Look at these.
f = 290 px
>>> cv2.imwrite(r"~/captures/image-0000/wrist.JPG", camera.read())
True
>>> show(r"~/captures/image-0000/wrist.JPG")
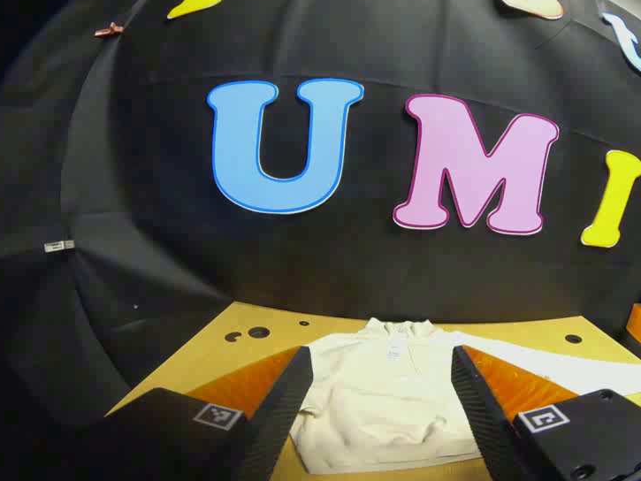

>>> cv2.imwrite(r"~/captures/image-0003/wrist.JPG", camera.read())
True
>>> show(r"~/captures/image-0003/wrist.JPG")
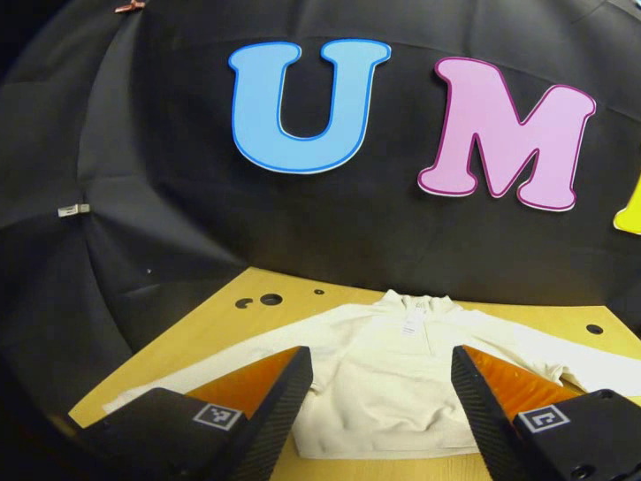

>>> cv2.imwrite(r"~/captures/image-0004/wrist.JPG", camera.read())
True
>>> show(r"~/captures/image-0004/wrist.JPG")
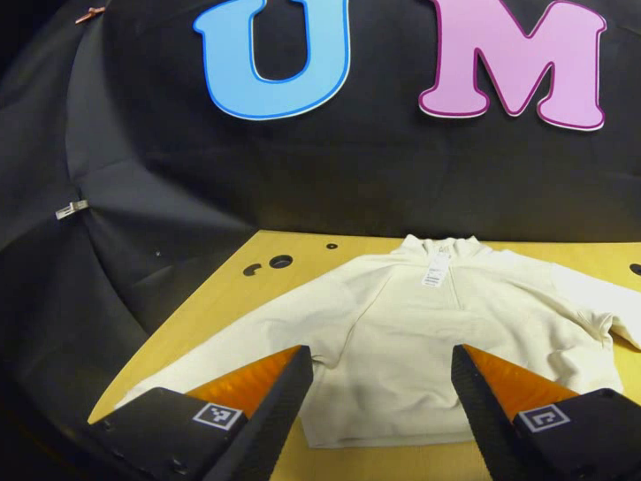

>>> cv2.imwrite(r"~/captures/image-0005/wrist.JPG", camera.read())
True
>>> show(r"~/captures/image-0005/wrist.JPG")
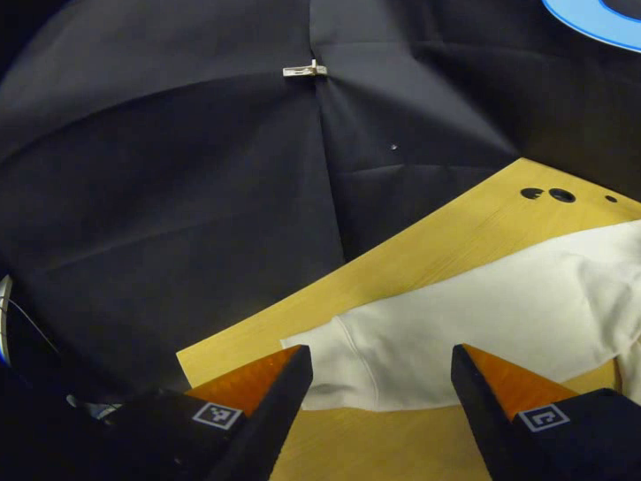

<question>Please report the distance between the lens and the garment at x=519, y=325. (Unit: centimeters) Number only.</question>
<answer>20.8</answer>
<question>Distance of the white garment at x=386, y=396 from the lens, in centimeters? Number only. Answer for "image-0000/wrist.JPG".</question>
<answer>42.5</answer>
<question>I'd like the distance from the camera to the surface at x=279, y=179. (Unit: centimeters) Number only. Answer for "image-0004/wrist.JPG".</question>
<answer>59.5</answer>
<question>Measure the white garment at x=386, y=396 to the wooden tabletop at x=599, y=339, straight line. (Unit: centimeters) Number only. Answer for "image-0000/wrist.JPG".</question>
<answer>61.8</answer>
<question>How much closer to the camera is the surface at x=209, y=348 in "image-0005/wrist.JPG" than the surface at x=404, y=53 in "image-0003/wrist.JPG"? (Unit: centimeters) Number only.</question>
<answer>13.4</answer>
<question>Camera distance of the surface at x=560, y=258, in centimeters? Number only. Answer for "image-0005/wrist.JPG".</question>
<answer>25.0</answer>
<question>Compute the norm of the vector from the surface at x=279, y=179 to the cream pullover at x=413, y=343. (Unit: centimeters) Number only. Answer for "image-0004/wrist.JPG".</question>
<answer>44.6</answer>
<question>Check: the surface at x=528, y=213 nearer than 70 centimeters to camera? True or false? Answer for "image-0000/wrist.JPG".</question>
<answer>true</answer>
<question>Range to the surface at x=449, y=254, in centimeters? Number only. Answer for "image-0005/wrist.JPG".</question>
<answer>31.3</answer>
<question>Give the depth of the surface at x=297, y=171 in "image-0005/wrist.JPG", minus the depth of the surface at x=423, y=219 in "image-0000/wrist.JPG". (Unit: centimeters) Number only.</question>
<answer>8.7</answer>
